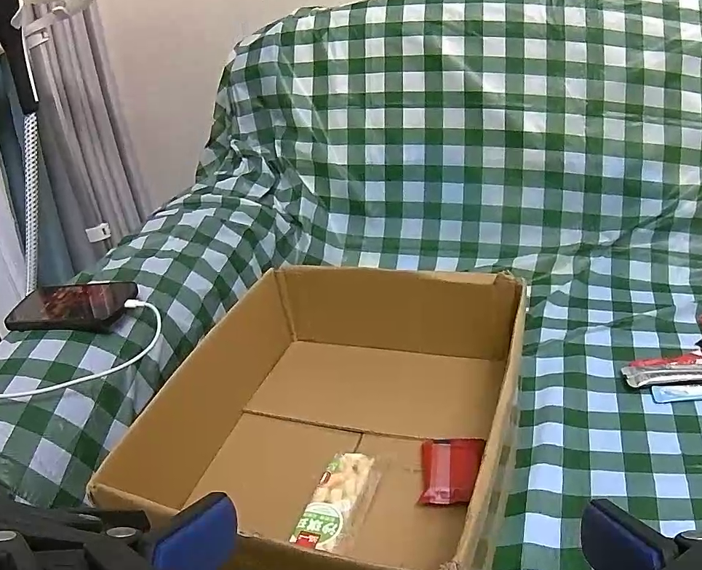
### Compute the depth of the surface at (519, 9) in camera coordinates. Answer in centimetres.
71.0 centimetres

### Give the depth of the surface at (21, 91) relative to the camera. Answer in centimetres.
76.4 centimetres

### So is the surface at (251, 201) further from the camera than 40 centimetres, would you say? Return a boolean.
True

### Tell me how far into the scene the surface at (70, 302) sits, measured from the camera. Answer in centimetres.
53.5 centimetres

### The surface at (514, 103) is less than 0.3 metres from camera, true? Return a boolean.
False

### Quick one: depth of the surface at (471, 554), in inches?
11.0 inches

